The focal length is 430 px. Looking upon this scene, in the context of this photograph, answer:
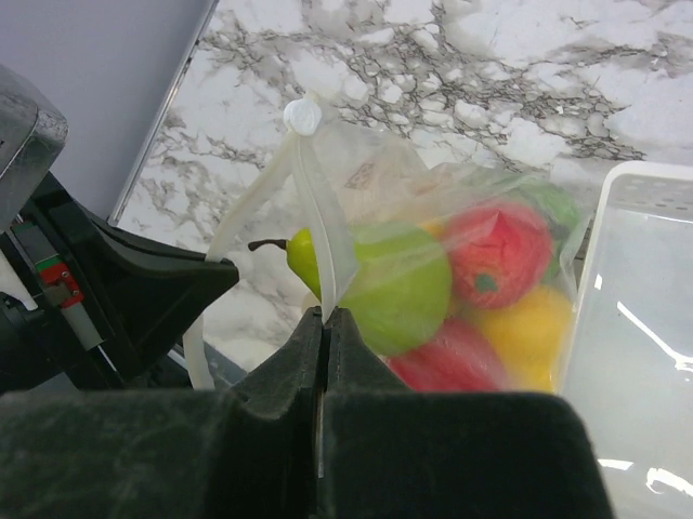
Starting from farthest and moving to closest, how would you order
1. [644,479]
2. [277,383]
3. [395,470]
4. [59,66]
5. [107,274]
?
[59,66] → [644,479] → [107,274] → [277,383] → [395,470]

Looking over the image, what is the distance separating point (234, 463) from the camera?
0.040 metres

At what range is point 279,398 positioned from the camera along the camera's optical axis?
0.241 feet

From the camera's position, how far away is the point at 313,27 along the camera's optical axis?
20.09 inches

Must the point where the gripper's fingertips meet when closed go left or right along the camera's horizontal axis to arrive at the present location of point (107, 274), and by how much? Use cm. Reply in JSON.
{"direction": "left", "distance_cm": 9.8}

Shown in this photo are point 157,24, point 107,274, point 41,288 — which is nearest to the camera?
point 41,288

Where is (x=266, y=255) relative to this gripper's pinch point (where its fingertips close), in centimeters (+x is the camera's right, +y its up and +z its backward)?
(-9.2, 2.8, -35.4)

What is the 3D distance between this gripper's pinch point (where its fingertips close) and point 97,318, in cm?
10.1

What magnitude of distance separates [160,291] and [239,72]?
1.386 feet

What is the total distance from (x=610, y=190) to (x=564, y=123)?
4.57 inches

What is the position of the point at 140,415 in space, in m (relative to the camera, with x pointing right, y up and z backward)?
(-0.016, -0.012, -0.033)

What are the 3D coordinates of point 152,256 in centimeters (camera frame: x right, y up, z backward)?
(-9.6, 0.3, -20.6)

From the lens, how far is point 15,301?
0.499 ft

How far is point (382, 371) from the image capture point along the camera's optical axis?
89 millimetres

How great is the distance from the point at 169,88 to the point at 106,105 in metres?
0.086

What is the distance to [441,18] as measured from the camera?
456 millimetres

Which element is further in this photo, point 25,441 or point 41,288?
point 41,288

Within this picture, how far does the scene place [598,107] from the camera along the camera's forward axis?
39.4 cm

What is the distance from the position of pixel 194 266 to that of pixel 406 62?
1.171 feet

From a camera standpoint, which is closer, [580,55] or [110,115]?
[580,55]

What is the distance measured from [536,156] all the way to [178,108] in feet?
1.505

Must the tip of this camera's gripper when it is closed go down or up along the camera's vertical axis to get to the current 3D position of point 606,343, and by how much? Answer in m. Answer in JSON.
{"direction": "down", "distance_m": 0.052}

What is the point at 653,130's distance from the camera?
37.6 cm

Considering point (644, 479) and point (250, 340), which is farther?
point (250, 340)

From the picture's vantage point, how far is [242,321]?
1.662ft

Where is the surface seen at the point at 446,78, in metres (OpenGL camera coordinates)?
(0.103, 0.196, -0.448)

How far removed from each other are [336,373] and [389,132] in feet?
1.357
